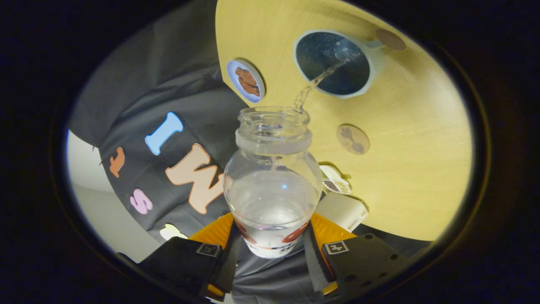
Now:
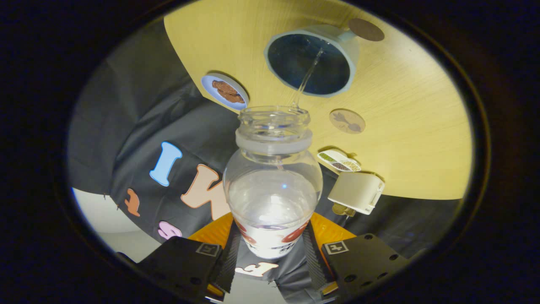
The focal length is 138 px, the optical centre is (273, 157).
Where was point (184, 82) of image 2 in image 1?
[211, 64]
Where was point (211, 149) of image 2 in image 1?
[212, 133]
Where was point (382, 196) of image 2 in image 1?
[361, 224]
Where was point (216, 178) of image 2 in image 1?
[207, 161]
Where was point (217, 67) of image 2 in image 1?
[246, 55]
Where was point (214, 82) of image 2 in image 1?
[238, 69]
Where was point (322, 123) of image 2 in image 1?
[328, 136]
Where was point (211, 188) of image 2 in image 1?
[198, 170]
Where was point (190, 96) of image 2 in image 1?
[211, 78]
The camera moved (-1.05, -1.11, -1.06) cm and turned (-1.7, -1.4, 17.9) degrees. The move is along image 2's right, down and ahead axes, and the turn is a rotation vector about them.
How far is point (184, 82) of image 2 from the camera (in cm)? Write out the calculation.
Same point in image 1: (211, 64)
Lens distortion: too large to triangulate
Estimated depth ≈ 63.8 cm
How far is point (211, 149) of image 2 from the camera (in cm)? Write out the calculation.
Same point in image 1: (212, 133)
Lens distortion: too large to triangulate
Estimated depth ≈ 71.2 cm
